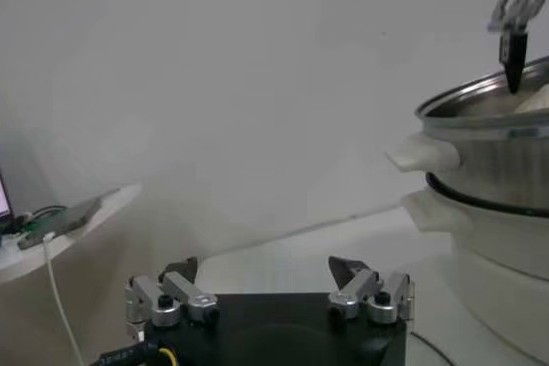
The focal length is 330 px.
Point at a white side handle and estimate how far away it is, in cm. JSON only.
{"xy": [424, 154], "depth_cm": 28.0}
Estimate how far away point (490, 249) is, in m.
0.27
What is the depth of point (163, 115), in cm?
66.7
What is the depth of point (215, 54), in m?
0.62
